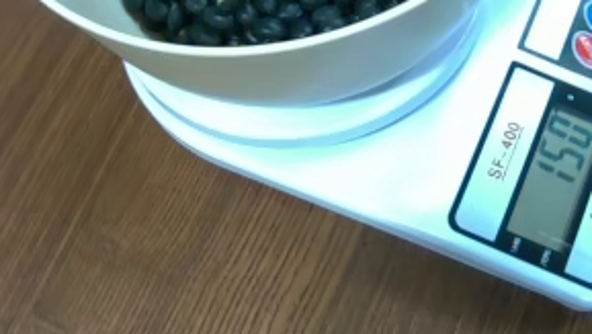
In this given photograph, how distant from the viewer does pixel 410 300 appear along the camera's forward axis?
233 mm

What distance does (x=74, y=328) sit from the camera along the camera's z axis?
0.830 feet

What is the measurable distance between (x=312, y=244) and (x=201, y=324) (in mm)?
49

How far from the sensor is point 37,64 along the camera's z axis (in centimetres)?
30.2

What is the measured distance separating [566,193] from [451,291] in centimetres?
5.3

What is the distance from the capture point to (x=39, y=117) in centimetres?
29.1

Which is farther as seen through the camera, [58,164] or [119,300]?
[58,164]

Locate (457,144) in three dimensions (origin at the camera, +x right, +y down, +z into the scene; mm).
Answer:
(57, -8, 228)

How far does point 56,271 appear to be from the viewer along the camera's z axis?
0.863 feet

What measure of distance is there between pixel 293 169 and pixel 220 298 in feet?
0.18

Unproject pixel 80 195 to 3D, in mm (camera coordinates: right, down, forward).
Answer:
(-84, 12, 274)

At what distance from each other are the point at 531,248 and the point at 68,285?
0.561ft

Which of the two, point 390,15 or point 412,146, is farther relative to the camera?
point 412,146

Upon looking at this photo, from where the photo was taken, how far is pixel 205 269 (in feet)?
0.83

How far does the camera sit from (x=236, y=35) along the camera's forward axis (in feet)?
0.73

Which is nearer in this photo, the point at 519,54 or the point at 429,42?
the point at 429,42

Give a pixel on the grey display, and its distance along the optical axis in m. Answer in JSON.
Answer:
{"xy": [572, 171], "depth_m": 0.221}

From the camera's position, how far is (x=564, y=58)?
23.5 centimetres
